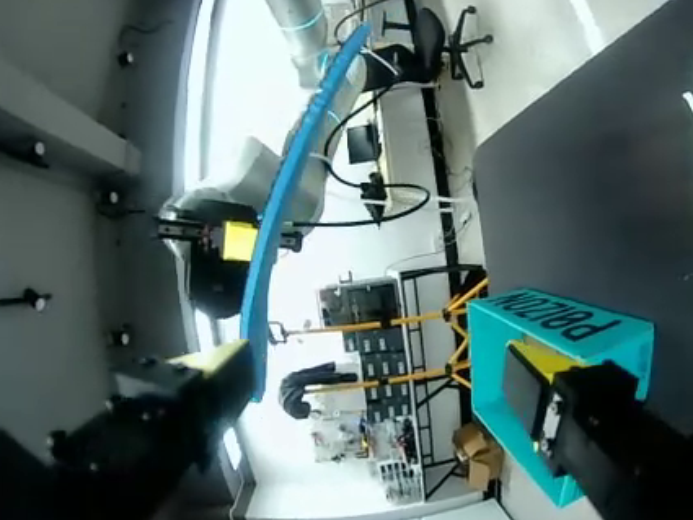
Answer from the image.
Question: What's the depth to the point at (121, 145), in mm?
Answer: Its depth is about 2613 mm.

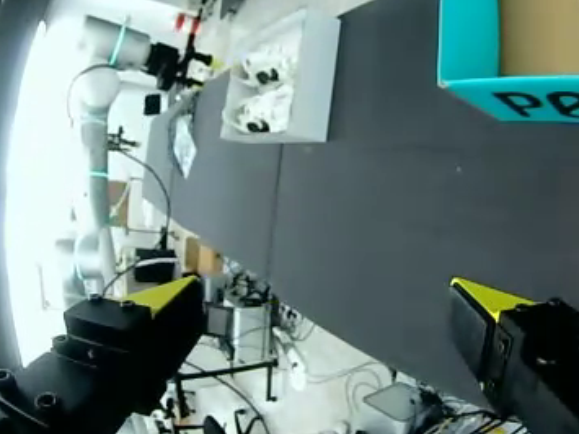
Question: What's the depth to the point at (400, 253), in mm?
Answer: Its depth is about 549 mm.

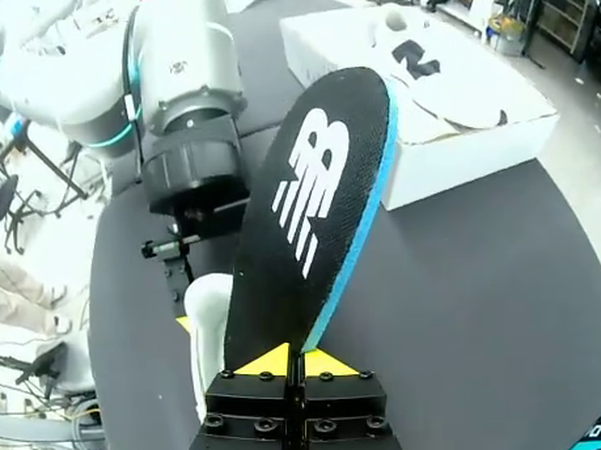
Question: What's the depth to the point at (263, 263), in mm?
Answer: Its depth is about 127 mm.

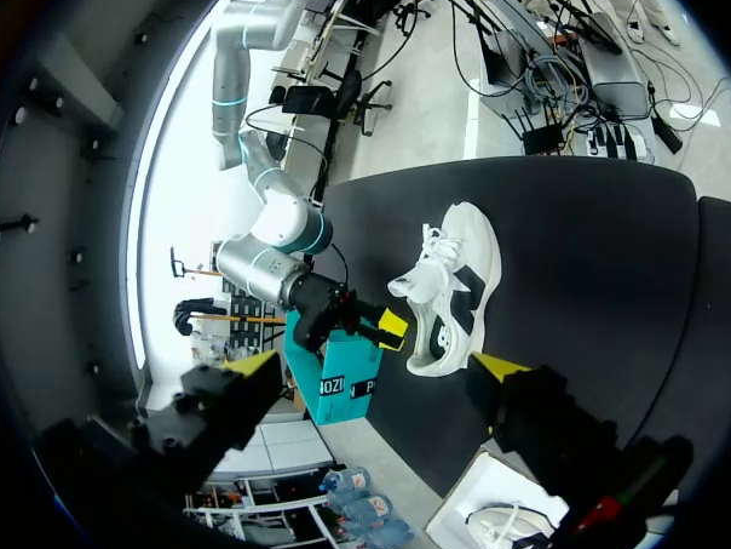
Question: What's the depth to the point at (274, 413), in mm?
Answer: Its depth is about 3022 mm.

